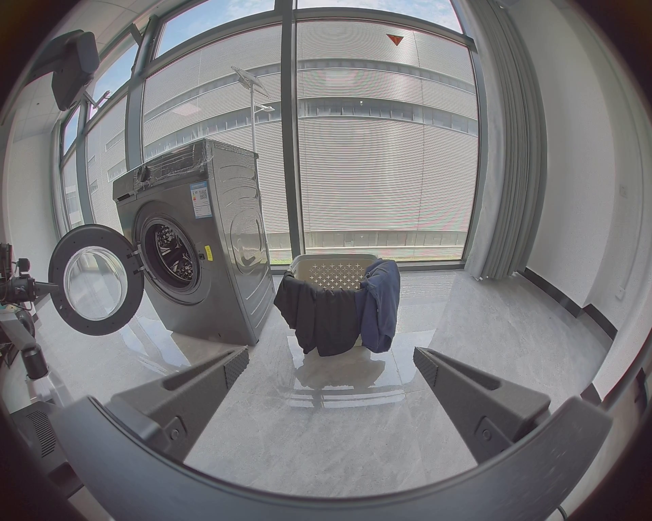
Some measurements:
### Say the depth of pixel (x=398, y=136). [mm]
1013

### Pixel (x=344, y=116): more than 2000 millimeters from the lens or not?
nope

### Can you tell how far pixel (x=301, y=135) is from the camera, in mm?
1031

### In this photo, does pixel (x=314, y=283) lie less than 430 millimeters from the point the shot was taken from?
nope

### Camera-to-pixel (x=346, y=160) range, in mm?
1104

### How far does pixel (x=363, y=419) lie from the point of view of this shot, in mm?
450

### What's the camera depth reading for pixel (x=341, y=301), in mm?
591

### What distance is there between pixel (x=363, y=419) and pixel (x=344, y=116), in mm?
1567

